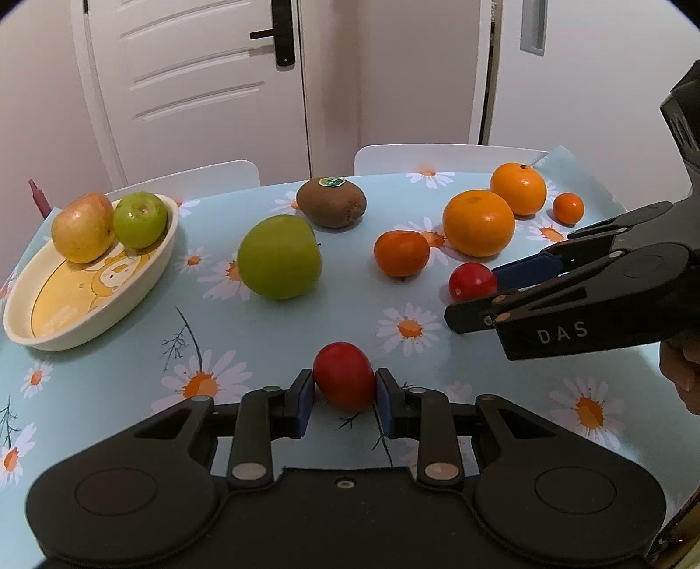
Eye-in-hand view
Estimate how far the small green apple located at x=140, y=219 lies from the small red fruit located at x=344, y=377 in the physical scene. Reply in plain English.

The straight-line distance between the small red fruit located at x=344, y=377 and the small green apple located at x=140, y=219 is 22.3 centimetres.

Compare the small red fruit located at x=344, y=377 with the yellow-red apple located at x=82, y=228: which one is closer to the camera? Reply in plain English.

The small red fruit located at x=344, y=377 and the yellow-red apple located at x=82, y=228 differ in depth, and the closer of them is the small red fruit.

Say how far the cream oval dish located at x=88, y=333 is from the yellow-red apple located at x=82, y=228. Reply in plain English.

Going straight from the cream oval dish located at x=88, y=333 to the yellow-red apple located at x=82, y=228 covers 11.7 centimetres.

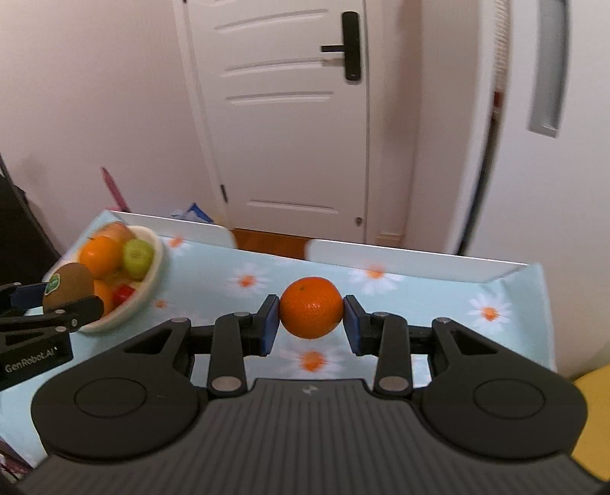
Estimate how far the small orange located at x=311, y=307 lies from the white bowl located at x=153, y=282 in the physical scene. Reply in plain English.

The straight-line distance between the white bowl located at x=153, y=282 and the small orange located at x=311, y=307 is 28.1 centimetres.

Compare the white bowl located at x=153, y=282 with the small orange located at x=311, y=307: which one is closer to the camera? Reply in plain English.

The white bowl located at x=153, y=282 and the small orange located at x=311, y=307 differ in depth, and the closer of them is the small orange.

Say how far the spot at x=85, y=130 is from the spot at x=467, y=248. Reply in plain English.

Going straight from the spot at x=85, y=130 to the spot at x=467, y=248 covers 109.2 centimetres.

